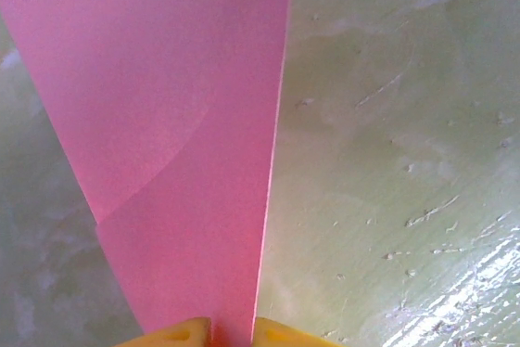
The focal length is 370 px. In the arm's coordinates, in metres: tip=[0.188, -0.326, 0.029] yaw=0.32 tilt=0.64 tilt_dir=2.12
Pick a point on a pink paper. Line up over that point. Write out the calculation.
Pink paper: at (156, 71)
Spot straight below the gripper: (235, 303)
Error right in the picture ≈ -0.026 m
Error up in the picture ≈ 0.074 m
Picture right, in the arm's axes = (cos(yaw), sin(yaw)) = (cos(0.32), sin(0.32)) = (0.949, 0.315)
Picture up, in the arm's axes = (-sin(yaw), cos(yaw)) = (-0.315, 0.949)
Move = error right · picture right + error up · picture up = -0.026 · (0.949, 0.315) + 0.074 · (-0.315, 0.949) = (-0.048, 0.062) m
New position = tip + move = (0.188, -0.326) + (-0.048, 0.062) = (0.140, -0.264) m
Distance to move = √((-0.048)² + 0.062²) = 0.078 m
Lined up to begin with (within 0.02 m)? 0.078 ≥ 0.02, so no
